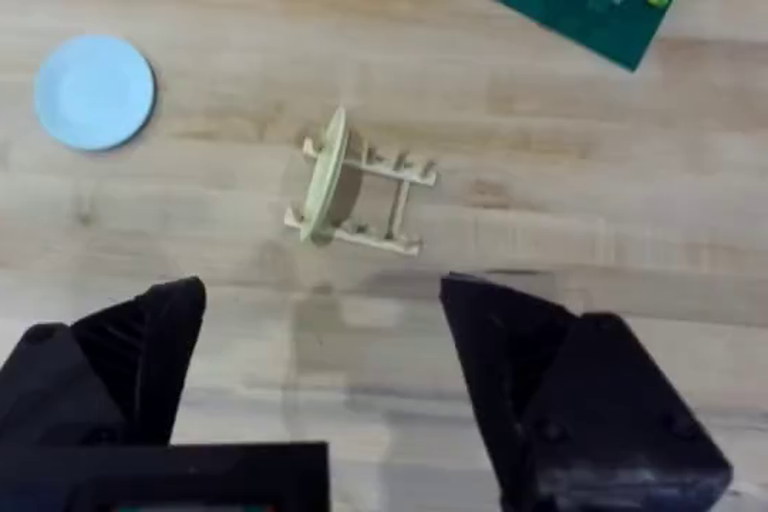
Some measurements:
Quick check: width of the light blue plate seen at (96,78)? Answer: Around 116 millimetres
